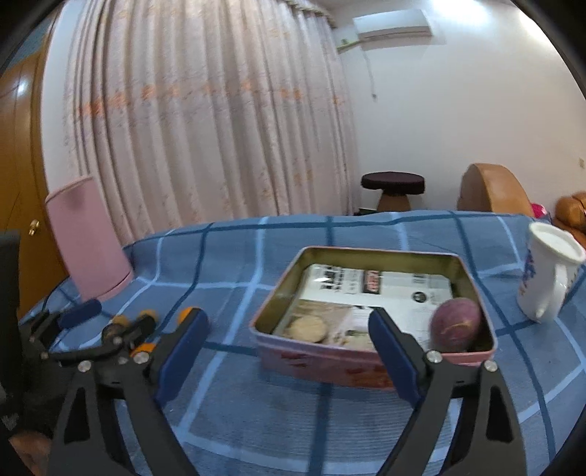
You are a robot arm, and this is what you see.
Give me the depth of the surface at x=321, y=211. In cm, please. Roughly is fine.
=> About 202 cm
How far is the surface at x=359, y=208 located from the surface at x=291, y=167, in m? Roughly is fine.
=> About 1.26 m
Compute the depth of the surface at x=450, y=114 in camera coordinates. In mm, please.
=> About 1455 mm
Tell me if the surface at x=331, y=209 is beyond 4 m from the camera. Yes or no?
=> No
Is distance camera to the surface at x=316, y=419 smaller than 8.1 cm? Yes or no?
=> No
